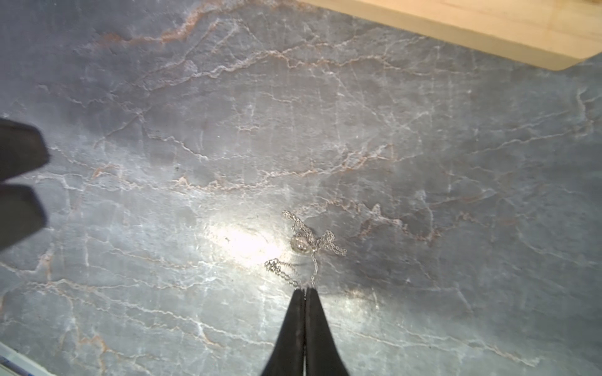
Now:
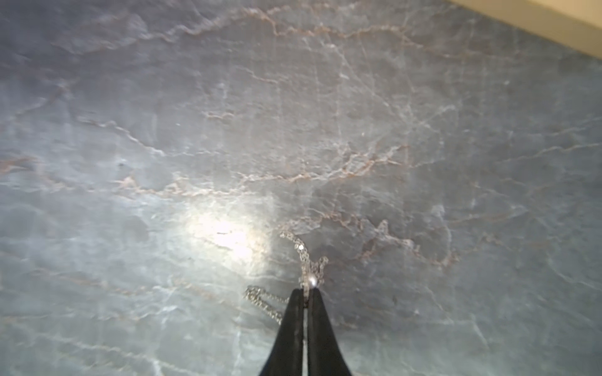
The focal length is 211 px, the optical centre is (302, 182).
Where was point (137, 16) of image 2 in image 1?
[190, 61]
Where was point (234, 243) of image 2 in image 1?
[259, 225]
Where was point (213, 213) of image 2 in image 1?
[244, 202]
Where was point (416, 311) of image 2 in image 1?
[407, 280]
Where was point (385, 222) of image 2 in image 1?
[377, 205]
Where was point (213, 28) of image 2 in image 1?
[244, 66]
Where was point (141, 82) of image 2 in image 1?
[192, 107]
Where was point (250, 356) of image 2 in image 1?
[273, 319]
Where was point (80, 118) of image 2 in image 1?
[149, 136]
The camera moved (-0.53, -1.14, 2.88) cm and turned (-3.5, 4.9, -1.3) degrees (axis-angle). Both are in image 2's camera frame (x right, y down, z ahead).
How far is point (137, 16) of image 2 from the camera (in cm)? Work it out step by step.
In image 1: (190, 61)
Lens distortion: small, but non-square pixels can throw off triangulation
Depth: about 10.0 cm
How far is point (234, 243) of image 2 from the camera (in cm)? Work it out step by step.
In image 1: (259, 225)
Lens distortion: small
Without the rotation = (259, 225) rotated by (3.5, -4.9, 1.3) degrees = (240, 211)
Shift in y = 211 - 243 = -32 px
Pixels from centre = 211 - 182 = 29 px
Depth = (focal length * move down - pixels from centre * move ahead) / shift = (211 * (-1.14) - 29 * 2.88) / (-32) = (-240.54 - 83.52) / (-32) = -324.06 / (-32) = 10.1 cm
